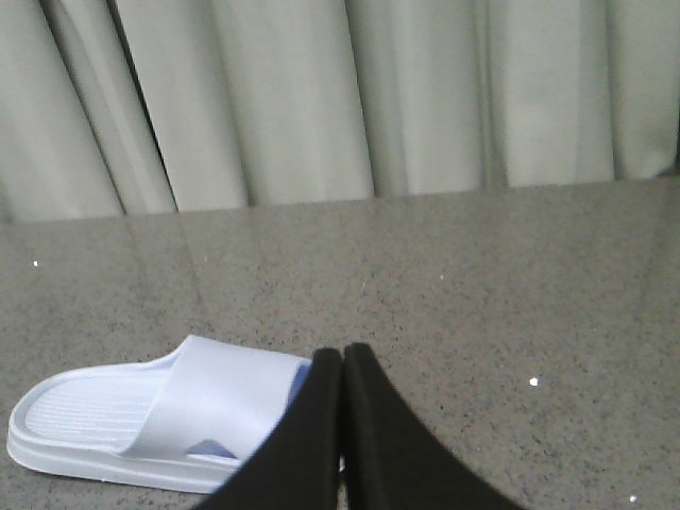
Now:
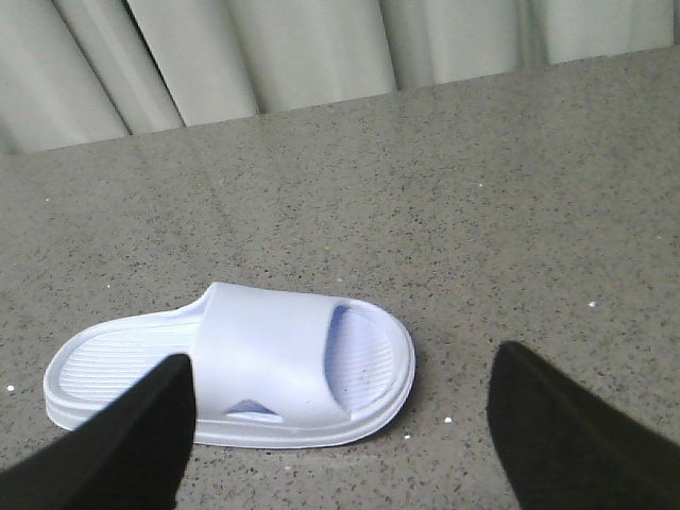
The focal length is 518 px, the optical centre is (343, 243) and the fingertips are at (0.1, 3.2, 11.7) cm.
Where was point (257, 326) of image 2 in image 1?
[226, 374]
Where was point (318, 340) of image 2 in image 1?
[281, 391]
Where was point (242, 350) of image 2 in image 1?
[210, 393]
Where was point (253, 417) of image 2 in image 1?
[212, 459]
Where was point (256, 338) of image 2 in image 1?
[224, 384]
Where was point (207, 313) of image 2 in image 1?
[178, 363]
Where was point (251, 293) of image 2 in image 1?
[222, 348]
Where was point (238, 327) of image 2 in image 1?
[208, 373]
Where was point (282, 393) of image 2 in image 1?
[243, 435]
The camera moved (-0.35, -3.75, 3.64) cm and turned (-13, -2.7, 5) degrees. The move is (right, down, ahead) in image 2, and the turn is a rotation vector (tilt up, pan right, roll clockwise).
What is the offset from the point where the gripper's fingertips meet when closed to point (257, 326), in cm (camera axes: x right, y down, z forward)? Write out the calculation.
In image 1: (226, 374)
Lens distortion: small
With the camera's turn undone = (226, 374) rotated by (13, 2.7, -5) degrees = (261, 261)
Parallax in y = 261 − 326 = -65 px
Pixels from centre = 261 − 243 = 18 px
Depth = (focal length × move down − pixels from centre × move ahead) ÷ parallax = (518 × (-3.75) − 18 × 3.64) ÷ (-65) = (-1942.5 − 65.52) ÷ (-65) = -2008.02 ÷ (-65) = 30.9 cm
Right of the camera = (x − centre x) × depth ÷ focal length = (257 − 343) × 30.9 ÷ 518 = -5.1 cm
Down from the camera = (y − centre y) × depth ÷ focal length = (326 − 243) × 30.9 ÷ 518 = 5.0 cm
From the fingertips = (right, down, depth) − fingertips = (-5.1, 5.0, 30.9) − (0.1, 3.2, 11.7) = (-5.2, 1.8, 19.2) cm
Between the fingers? no
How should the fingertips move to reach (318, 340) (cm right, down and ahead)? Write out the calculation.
In image 1: (281, 391)
Lens distortion: small
With the camera's turn undone = (281, 391) rotated by (13, 2.7, -5) degrees = (315, 273)
Parallax in y = 273 − 340 = -67 px
Pixels from centre = 273 − 243 = 30 px
Depth = (focal length × move down − pixels from centre × move ahead) ÷ parallax = (518 × (-3.75) − 30 × 3.64) ÷ (-67) = (-1942.5 − 109.2) ÷ (-67) = -2051.7 ÷ (-67) = 30.6 cm
Right of the camera = (x − centre x) × depth ÷ focal length = (318 − 343) × 30.6 ÷ 518 = -1.5 cm
Down from the camera = (y − centre y) × depth ÷ focal length = (340 − 243) × 30.6 ÷ 518 = 5.7 cm
From the fingertips = (right, down, depth) − fingertips = (-1.5, 5.7, 30.6) − (0.1, 3.2, 11.7) = (-1.6, 2.5, 18.9) cm
Between the fingers? no
